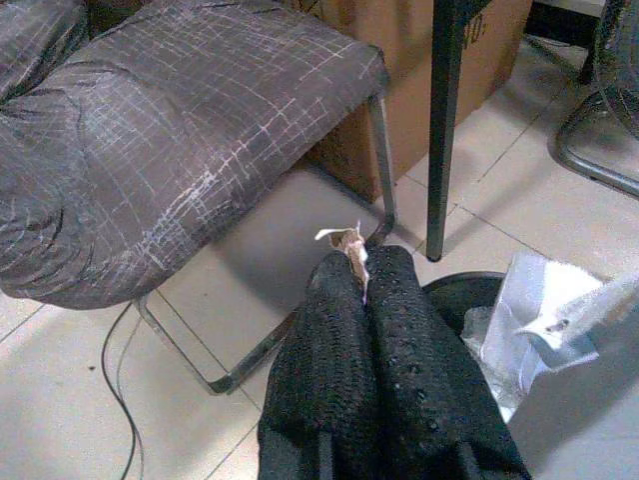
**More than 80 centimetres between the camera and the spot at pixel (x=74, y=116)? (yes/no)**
no

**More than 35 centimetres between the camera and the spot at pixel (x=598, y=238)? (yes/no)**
yes

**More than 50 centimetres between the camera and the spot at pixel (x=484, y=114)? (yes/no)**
yes

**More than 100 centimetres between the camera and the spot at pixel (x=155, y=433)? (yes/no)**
no

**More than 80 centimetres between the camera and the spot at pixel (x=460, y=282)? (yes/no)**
no

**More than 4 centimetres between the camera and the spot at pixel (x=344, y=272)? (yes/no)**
yes

